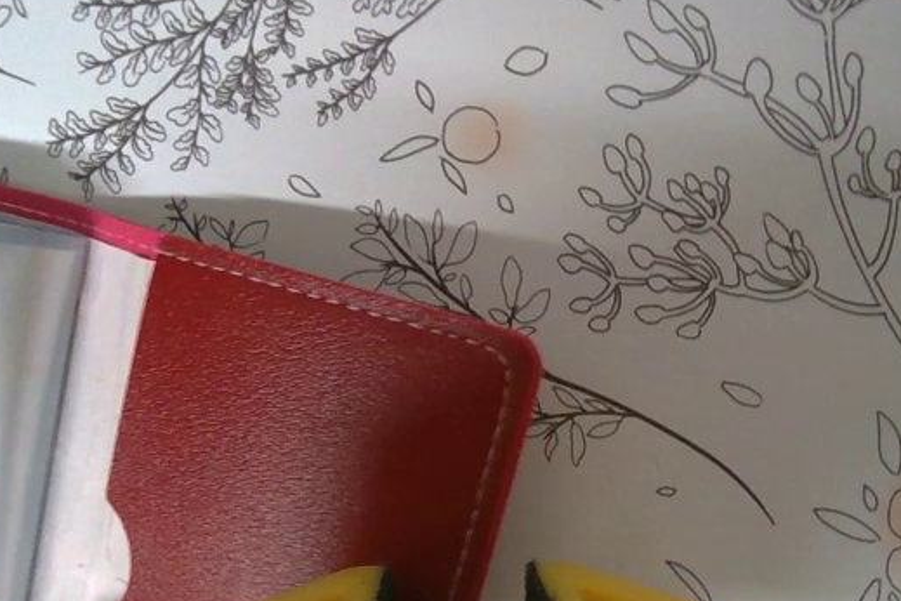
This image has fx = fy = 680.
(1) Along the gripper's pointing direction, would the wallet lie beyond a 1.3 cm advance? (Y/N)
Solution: Y.
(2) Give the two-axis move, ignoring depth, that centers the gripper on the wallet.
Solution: Left by 3 cm; up by 1 cm.
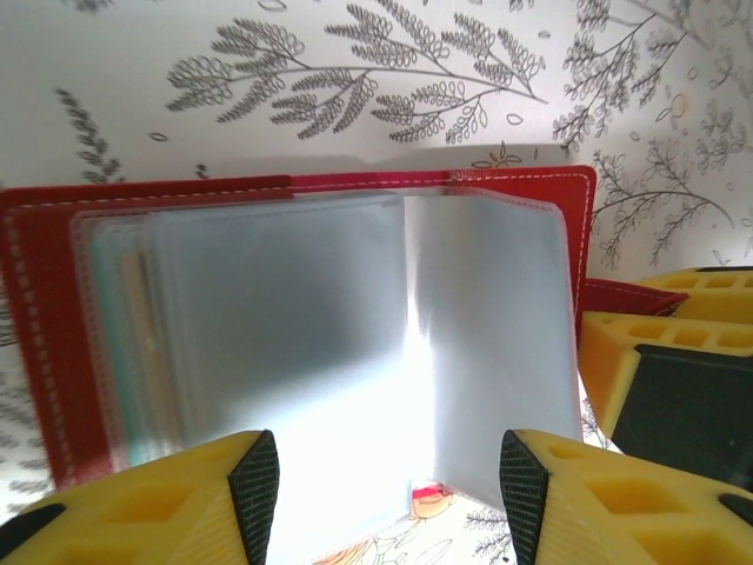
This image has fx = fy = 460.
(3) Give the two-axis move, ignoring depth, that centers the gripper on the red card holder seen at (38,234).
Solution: Left by 7 cm; up by 4 cm.
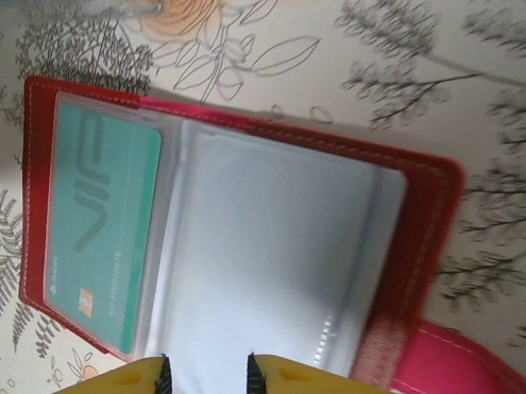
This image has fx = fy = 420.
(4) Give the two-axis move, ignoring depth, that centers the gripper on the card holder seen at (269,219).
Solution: Right by 2 cm; up by 2 cm.
